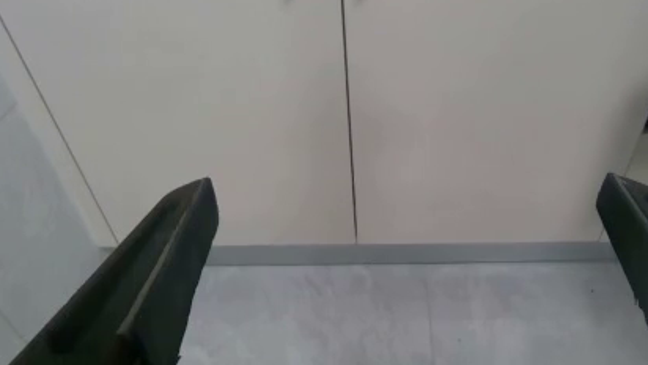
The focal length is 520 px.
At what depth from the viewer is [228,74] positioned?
2.299 feet

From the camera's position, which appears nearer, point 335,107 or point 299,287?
point 335,107

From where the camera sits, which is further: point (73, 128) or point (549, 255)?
point (549, 255)

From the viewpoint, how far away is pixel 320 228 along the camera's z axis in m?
0.884

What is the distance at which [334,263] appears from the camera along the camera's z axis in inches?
40.20

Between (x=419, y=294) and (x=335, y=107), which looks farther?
(x=419, y=294)

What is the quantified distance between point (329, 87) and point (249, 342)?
0.482 m

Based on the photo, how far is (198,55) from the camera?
2.248 ft

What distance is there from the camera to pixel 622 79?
25.82 inches

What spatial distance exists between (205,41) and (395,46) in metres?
0.239

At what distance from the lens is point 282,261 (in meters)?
1.032

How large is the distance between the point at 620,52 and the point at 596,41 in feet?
0.125

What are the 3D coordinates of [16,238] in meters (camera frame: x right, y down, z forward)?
(-0.422, 0.078, 0.741)

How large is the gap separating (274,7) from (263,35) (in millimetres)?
40

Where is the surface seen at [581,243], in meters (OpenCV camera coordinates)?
(0.489, 0.114, 0.925)

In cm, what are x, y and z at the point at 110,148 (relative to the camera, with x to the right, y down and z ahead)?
(-31.3, -4.9, 79.4)

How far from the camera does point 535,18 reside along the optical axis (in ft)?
2.017

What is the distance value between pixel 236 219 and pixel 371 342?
0.317 metres

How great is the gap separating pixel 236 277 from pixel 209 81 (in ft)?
1.491

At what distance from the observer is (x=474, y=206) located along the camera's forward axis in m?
0.828

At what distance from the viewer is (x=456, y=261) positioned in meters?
0.992
